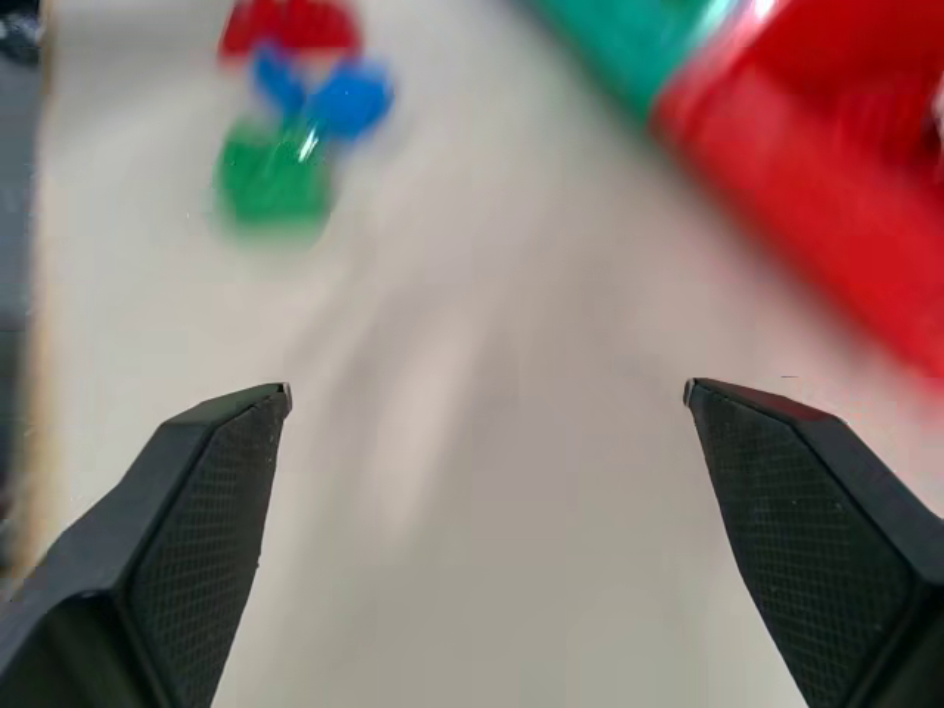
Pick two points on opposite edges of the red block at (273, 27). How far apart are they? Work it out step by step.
True size ≈ 5.8 cm
Edge pixels: (225, 30), (356, 24)
Size in the image = sqrt((356 - 225)^2 + (30 - 24)^2) = 131 px
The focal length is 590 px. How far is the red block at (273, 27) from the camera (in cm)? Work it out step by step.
Distance = focal length * true size / size in the image = 590 * 5.8 / 131 = 26.1 cm
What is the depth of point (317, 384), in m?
0.167
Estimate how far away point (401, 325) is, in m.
0.180
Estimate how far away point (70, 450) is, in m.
0.154
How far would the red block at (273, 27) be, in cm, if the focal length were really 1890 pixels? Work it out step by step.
Distance = focal length * true size / size in the image = 1890 * 5.8 / 131 = 83.7 cm
